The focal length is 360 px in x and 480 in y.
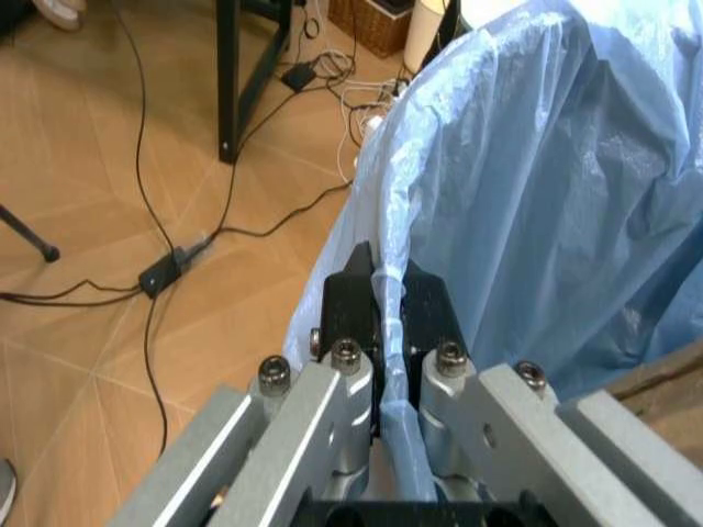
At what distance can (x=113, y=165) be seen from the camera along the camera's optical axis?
1.099 m

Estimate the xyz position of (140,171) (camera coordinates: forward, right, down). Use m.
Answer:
(1.112, -0.662, -0.224)

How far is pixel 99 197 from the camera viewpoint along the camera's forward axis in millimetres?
1028

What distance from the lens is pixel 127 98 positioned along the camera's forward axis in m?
1.265

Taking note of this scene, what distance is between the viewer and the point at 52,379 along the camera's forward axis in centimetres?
76.4

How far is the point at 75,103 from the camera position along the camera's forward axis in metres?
1.189

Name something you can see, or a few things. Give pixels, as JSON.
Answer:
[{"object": "light-blue bag", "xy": [526, 187]}]

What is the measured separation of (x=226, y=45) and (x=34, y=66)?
2.619ft

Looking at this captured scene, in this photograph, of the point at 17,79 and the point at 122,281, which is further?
the point at 17,79

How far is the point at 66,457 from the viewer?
27.68 inches

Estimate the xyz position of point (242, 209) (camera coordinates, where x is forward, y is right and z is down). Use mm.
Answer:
(1136, -344, -138)

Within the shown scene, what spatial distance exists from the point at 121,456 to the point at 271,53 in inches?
49.29

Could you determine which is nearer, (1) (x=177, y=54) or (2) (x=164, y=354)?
(2) (x=164, y=354)

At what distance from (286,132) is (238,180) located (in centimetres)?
29.0

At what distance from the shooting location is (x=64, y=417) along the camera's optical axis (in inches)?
28.91

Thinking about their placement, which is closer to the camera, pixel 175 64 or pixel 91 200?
pixel 91 200

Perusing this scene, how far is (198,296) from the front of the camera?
94.7 centimetres

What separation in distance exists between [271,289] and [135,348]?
35.2 centimetres
